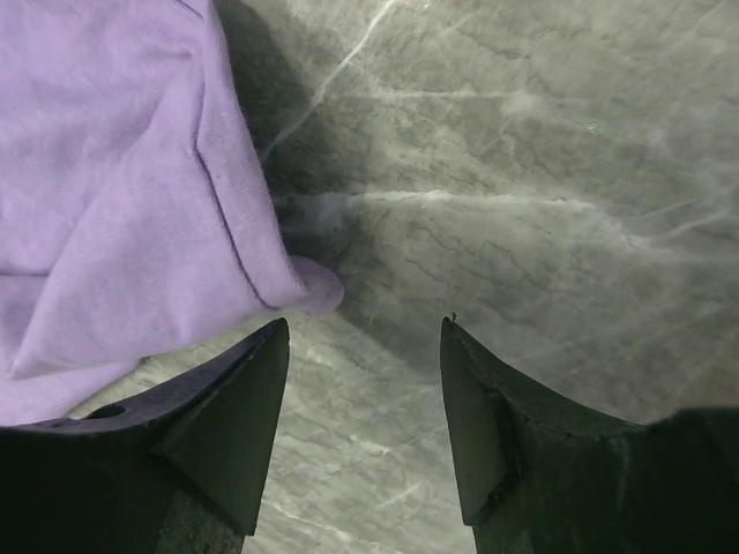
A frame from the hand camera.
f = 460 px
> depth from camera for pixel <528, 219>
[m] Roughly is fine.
0.13
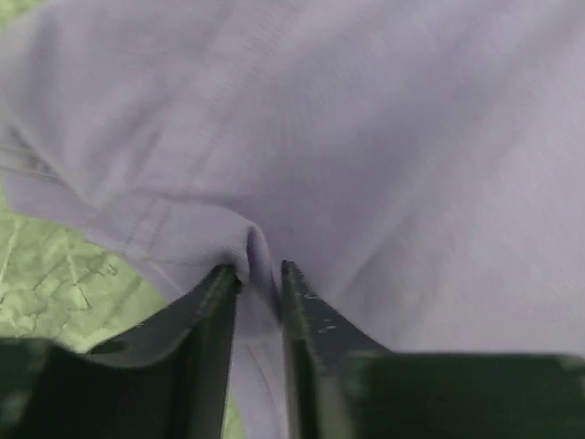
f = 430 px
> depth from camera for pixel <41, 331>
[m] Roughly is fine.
0.19
